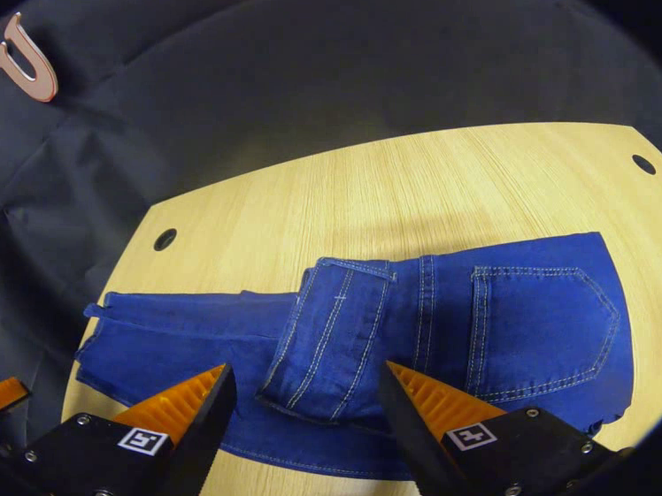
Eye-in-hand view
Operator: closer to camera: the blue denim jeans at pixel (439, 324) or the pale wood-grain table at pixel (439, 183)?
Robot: The blue denim jeans.
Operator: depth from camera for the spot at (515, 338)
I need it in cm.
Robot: Approx. 15.0 centimetres.
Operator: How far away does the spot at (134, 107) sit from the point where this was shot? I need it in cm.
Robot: Approx. 32.0 centimetres.
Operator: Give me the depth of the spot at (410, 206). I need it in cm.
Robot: Approx. 32.9 centimetres.
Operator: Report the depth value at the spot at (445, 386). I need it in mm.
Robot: Approx. 111 millimetres.
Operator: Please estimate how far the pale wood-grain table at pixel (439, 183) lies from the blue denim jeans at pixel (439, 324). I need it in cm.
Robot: Approx. 23.0 centimetres.
